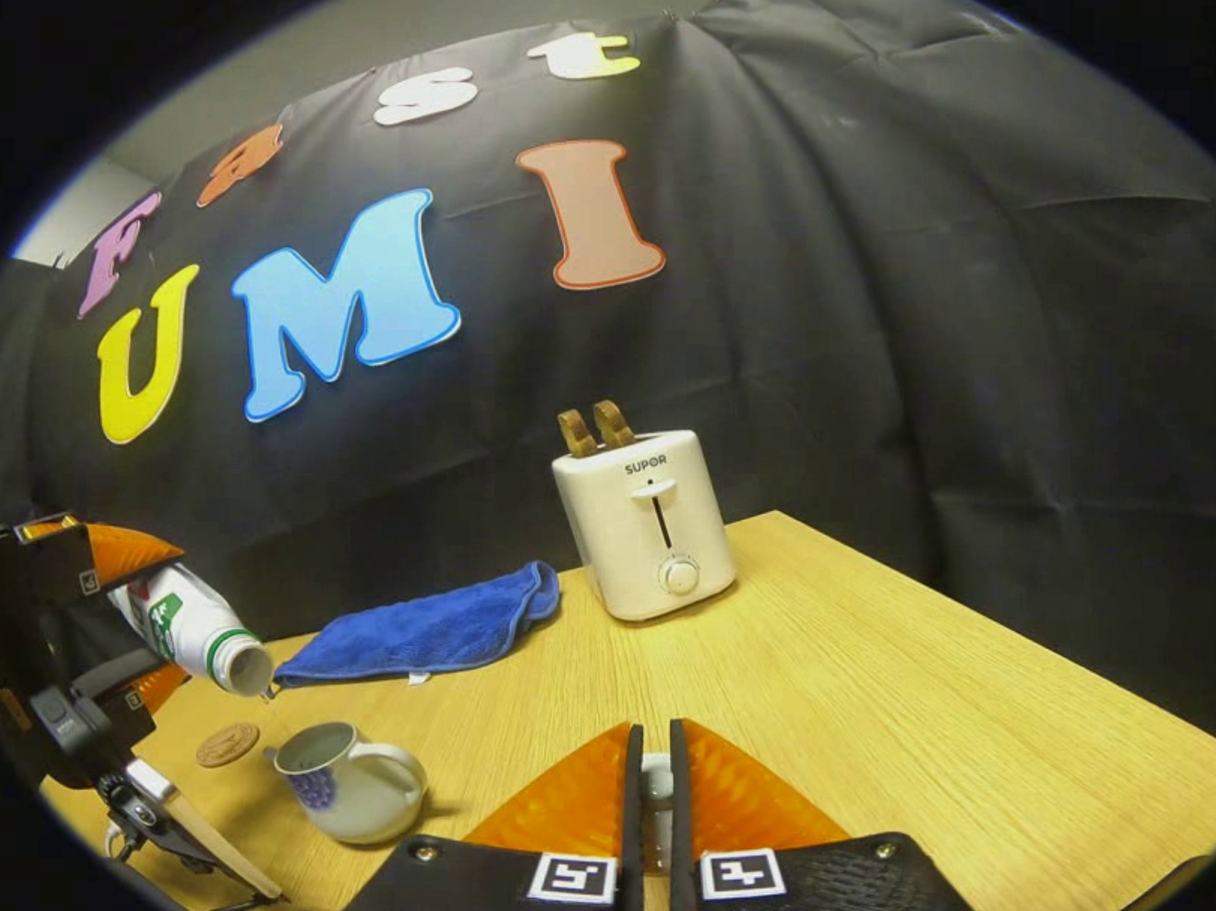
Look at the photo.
> Width across the white toaster at (x=634, y=489), please. In millimeters, please.
Approx. 128 millimeters.
> At what distance from the camera does the white toaster at (x=634, y=489) appear? In millimeters, please.
Approx. 395 millimeters.
> I need the actual distance from the blue towel at (x=449, y=631) to the white toaster at (x=634, y=489), not the on-screen one. In millimeters, please.
Approx. 245 millimeters.
